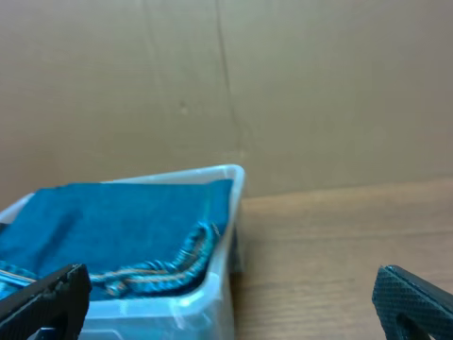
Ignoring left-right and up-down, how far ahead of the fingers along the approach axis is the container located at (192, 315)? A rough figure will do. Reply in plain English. The remaining forward travel before the fingers are even with the container is 10 centimetres.
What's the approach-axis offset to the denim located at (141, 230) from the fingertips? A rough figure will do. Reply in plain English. The remaining forward travel before the fingers are even with the denim located at (141, 230) is 25 centimetres.
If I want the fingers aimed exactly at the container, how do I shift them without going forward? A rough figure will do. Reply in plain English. Before approaching the container, the arm must first move 3 centimetres left and 13 centimetres down.
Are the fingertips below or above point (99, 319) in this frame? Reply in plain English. The fingertips appear above point (99, 319) in the frame.
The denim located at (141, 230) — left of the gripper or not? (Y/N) Y
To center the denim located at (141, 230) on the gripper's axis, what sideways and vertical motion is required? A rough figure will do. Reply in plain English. To line the gripper up with the denim located at (141, 230) in its own frame, it should move 12 centimetres left and 16 centimetres down.
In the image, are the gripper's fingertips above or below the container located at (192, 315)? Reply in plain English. The gripper's fingertips appear above the container located at (192, 315) in the image.
